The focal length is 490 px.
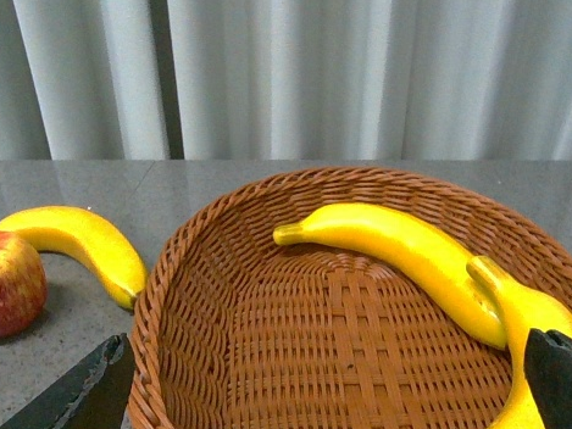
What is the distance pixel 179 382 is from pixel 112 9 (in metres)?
0.48

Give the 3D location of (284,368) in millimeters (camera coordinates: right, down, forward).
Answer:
(-1, 92, 287)

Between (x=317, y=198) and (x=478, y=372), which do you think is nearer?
(x=478, y=372)

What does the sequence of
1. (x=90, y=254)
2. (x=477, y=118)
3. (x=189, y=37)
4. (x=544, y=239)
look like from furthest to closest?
(x=477, y=118), (x=189, y=37), (x=90, y=254), (x=544, y=239)

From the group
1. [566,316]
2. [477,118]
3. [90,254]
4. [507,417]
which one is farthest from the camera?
[477,118]

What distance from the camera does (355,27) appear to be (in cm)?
59.5

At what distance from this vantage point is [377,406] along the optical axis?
0.26 metres

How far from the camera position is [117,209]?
0.51m

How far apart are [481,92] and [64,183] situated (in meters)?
0.52

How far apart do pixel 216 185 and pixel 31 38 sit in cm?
27.8

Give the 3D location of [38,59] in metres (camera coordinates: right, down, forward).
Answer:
(-0.296, -0.186, 0.577)

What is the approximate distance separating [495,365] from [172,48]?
1.590ft

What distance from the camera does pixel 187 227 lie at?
0.33 m

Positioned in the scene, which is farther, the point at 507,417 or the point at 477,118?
the point at 477,118

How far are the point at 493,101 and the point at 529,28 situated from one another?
92mm

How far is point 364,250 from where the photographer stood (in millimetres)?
375

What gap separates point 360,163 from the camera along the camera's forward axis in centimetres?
65.1

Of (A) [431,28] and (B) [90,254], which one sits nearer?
(B) [90,254]

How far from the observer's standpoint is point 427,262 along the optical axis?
13.17 inches

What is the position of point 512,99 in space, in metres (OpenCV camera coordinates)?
(0.295, -0.150, 0.642)

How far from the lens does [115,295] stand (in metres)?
0.35

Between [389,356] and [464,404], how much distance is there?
0.05 metres

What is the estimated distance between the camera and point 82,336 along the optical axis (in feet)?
1.09
